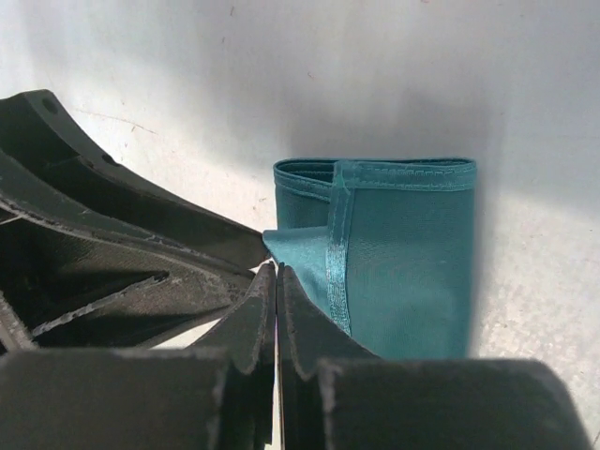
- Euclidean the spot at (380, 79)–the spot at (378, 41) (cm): 1.4
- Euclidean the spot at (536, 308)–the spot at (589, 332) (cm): 1.7
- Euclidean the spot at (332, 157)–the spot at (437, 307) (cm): 7.9
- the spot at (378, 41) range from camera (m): 0.158
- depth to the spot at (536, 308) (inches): 6.1
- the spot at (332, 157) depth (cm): 18.8
